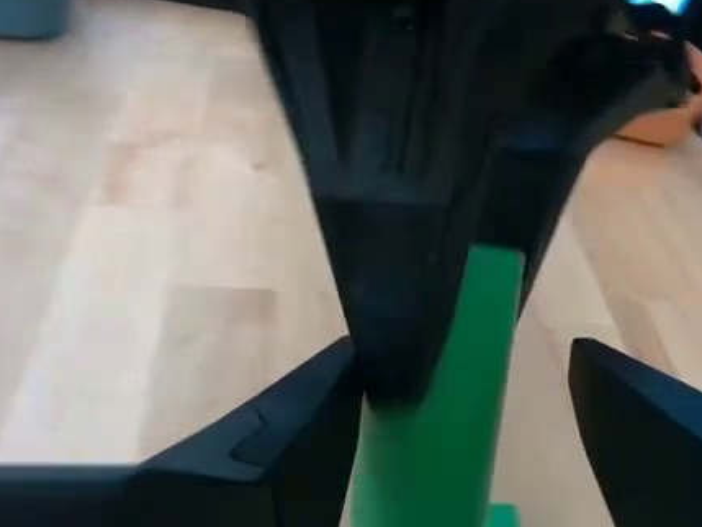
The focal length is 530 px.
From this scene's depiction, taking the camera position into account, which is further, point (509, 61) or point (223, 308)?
point (223, 308)

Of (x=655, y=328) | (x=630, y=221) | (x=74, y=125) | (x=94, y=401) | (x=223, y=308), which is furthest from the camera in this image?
(x=630, y=221)

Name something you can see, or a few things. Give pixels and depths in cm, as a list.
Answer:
- cylinder [441,427]: 9.6 cm

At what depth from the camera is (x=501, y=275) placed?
0.097 m

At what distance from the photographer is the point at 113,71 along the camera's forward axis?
0.362m

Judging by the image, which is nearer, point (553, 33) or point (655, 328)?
point (553, 33)

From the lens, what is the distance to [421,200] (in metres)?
0.079

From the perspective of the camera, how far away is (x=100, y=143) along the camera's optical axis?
31.4 centimetres

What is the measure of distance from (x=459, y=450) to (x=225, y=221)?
0.715 feet

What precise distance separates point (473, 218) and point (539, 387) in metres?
0.193

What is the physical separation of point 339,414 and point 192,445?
0.024 meters

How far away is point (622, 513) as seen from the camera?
79mm

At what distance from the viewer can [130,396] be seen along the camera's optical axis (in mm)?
219

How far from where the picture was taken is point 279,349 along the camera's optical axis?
9.55 inches

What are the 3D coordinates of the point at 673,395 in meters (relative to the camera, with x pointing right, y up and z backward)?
(0.047, -0.019, -0.072)

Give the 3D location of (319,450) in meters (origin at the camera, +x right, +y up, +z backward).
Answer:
(-0.004, -0.027, -0.075)

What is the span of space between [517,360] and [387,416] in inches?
6.99

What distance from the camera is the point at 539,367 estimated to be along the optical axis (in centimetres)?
25.6
